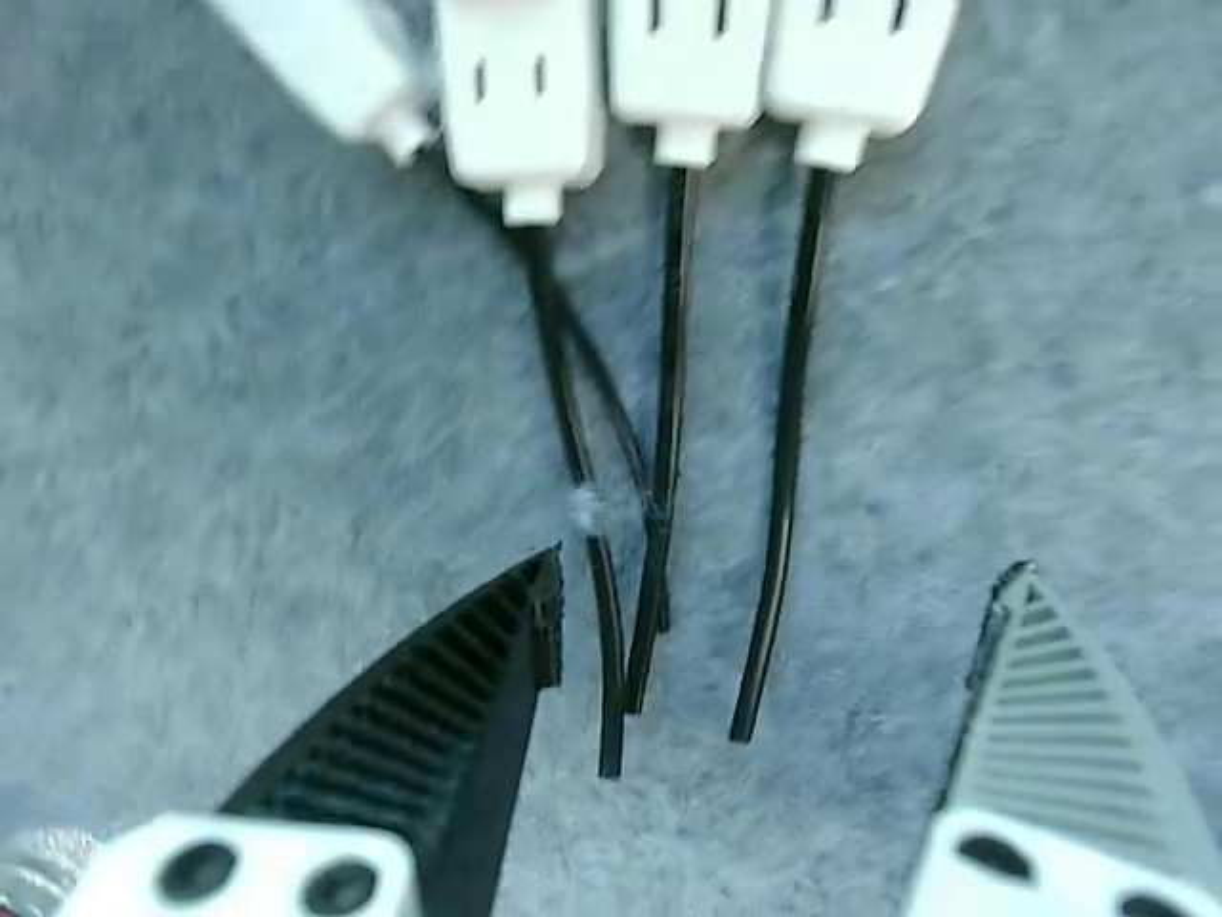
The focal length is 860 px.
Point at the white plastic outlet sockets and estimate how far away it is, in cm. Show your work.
Location: (669, 79)
Endpoints: (610, 84), (762, 84)
Span in the image = 762 − 610 = 152 px
Physical span ≈ 3.0 cm
Depth = focal length × physical span / span in the image = 860 × 3.0 / 152 = 17.0 cm
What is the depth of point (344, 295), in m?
0.224
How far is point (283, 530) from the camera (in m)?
0.246
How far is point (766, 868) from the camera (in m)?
0.231
